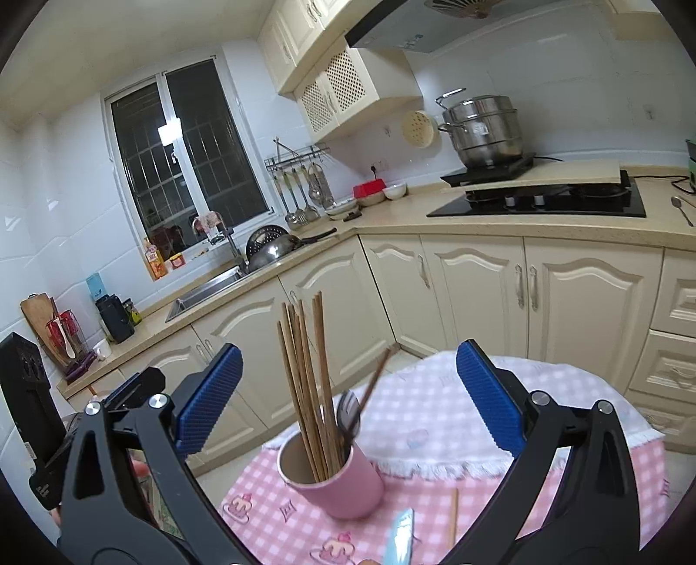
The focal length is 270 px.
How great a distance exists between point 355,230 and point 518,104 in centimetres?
97.5

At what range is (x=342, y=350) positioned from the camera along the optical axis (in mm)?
1317

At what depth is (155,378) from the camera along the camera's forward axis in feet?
0.426

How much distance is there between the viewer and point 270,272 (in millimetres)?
1089

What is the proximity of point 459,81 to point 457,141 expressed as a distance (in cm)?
47.3

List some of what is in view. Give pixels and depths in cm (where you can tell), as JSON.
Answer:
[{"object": "cup", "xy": [348, 491], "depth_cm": 18.4}, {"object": "spoon", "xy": [678, 205]}]

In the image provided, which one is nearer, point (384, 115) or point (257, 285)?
point (257, 285)

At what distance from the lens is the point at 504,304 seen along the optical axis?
2.446ft

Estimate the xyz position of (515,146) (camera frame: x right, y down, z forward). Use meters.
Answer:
(0.566, -0.416, 0.729)

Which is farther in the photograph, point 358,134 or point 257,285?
point 358,134

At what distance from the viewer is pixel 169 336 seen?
0.883m

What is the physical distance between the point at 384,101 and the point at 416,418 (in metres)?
1.310

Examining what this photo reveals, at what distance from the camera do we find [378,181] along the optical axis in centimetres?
171.5

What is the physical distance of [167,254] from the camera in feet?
4.581

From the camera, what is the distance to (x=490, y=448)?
226mm

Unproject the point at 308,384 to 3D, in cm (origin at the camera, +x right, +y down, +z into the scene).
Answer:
(-4.0, 11.1, 23.6)

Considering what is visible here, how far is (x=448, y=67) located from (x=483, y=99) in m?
0.498

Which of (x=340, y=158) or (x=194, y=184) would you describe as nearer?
(x=194, y=184)
